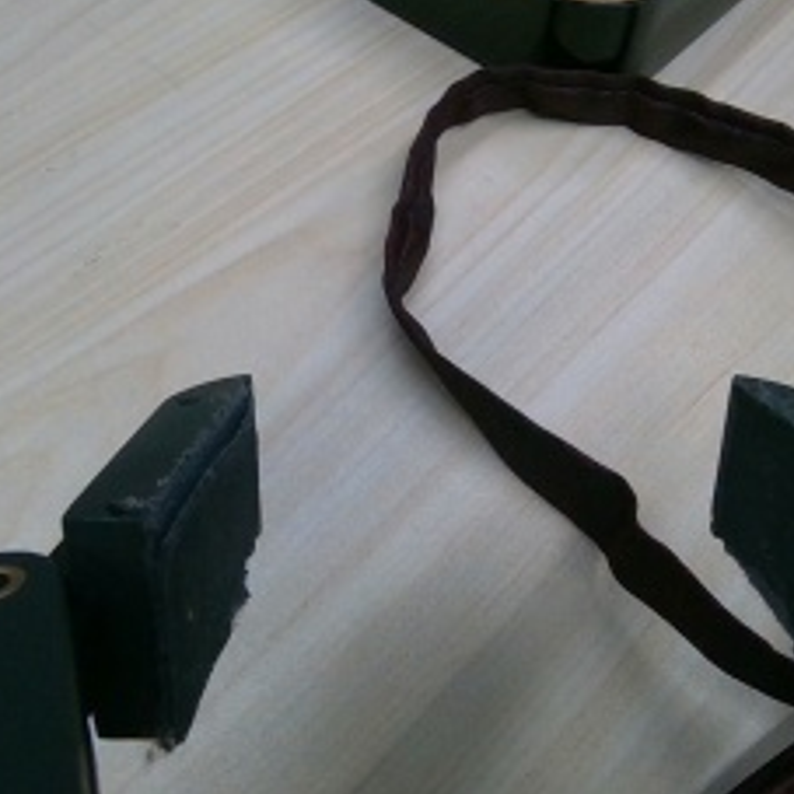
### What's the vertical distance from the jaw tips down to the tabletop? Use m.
0.036 m

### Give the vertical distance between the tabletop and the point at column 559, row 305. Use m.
0.000 m

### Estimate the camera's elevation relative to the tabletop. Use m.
0.140 m

